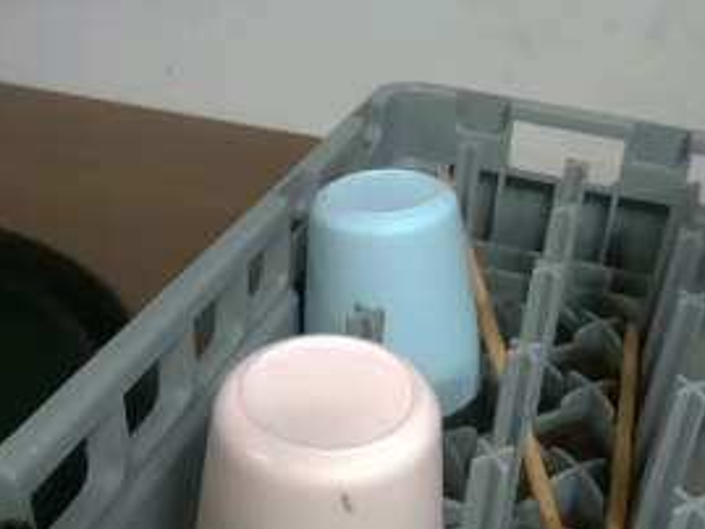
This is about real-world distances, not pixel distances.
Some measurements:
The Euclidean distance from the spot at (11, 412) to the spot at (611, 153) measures 427 mm.
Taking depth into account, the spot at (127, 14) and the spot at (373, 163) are 317 mm apart.
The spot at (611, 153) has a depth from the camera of 602 mm.
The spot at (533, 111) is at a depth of 443 mm.
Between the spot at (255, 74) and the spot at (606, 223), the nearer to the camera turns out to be the spot at (606, 223).
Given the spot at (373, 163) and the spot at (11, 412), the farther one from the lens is the spot at (373, 163).
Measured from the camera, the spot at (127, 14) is 661 mm away.
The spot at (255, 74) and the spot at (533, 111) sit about 276 mm from each other.
